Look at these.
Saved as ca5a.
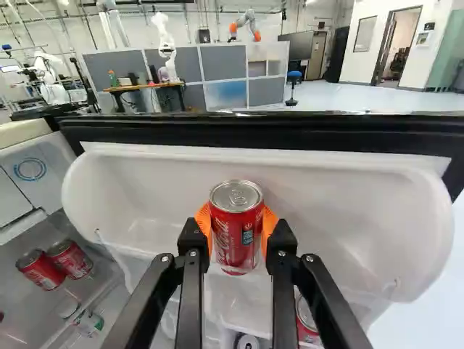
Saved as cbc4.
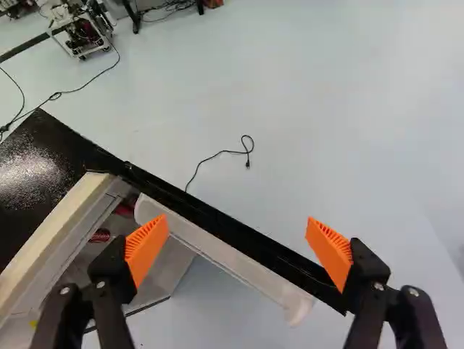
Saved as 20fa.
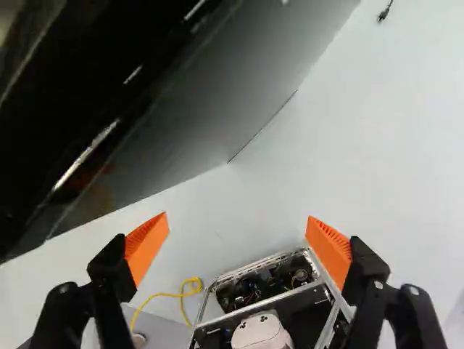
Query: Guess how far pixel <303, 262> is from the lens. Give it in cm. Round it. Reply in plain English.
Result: Somewhere near 79cm.
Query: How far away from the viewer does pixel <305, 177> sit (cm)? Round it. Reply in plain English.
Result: Maybe 82cm.
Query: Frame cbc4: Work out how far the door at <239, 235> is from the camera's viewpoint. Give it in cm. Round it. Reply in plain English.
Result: Around 28cm.
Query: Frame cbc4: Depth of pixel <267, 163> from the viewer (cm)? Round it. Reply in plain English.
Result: 122cm from the camera.
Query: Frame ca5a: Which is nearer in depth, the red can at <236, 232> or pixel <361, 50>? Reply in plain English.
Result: The red can at <236, 232> is nearer the lens.
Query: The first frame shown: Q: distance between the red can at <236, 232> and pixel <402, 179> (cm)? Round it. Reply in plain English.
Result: I'd say 16cm.
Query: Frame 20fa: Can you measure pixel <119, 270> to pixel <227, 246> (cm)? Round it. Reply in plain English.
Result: Straight line: 84cm.
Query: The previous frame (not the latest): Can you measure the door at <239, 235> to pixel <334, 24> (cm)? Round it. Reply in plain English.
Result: It's about 258cm.
